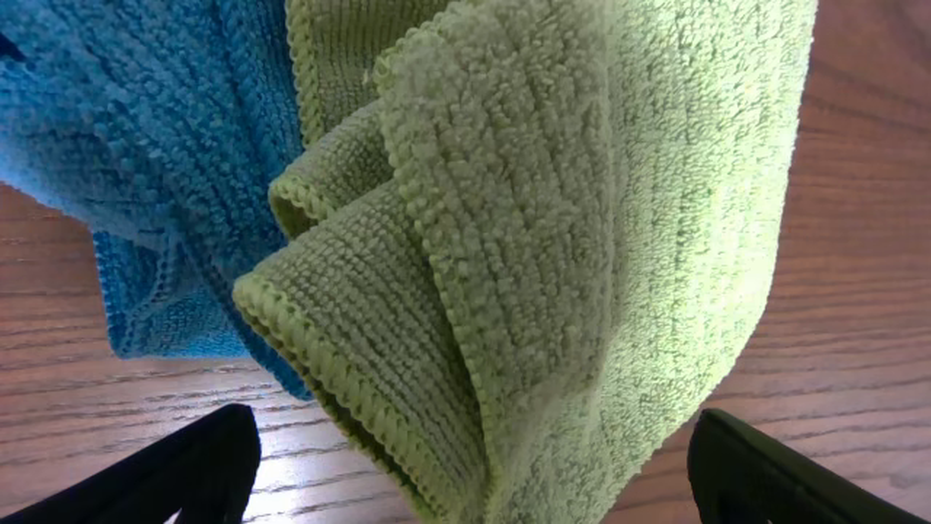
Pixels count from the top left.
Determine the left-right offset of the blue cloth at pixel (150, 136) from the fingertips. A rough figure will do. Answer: Left by 5 centimeters.
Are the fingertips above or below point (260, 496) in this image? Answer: Above.
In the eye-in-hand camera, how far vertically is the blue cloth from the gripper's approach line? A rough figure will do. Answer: Up by 6 centimeters.
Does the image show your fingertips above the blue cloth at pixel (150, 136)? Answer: No.
